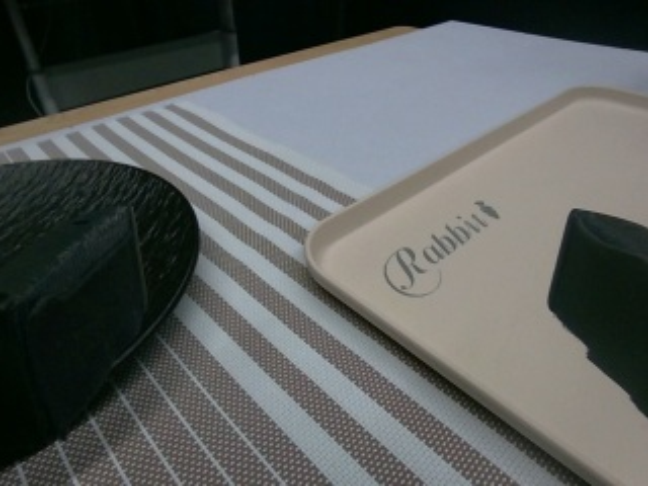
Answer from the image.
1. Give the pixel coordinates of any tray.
(517, 193)
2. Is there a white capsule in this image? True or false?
False
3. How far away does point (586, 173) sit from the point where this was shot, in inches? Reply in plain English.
Around 12.5 in.
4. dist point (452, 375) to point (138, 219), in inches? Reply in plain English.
Looks like 7.1 in.
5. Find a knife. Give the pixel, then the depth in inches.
There isn't a knife in this view.
